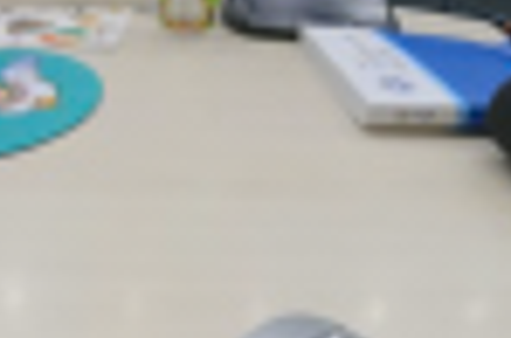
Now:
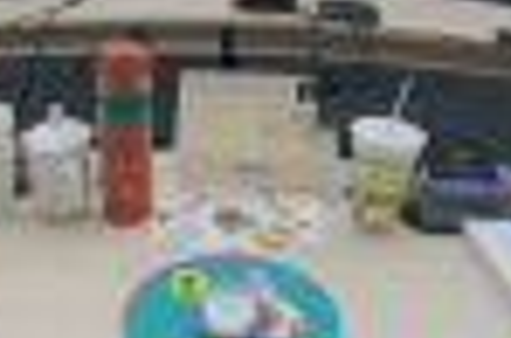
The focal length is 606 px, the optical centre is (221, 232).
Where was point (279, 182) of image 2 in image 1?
out of view
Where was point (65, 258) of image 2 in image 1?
out of view
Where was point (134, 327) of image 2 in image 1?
out of view
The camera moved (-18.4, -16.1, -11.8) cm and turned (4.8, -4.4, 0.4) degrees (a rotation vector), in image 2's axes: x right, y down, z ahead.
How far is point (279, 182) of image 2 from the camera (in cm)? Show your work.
Match in image 1: out of view, so can't triangulate
Depth ≈ 83.7 cm
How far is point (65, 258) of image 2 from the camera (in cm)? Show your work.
Match in image 1: out of view, so can't triangulate
Depth ≈ 69.6 cm
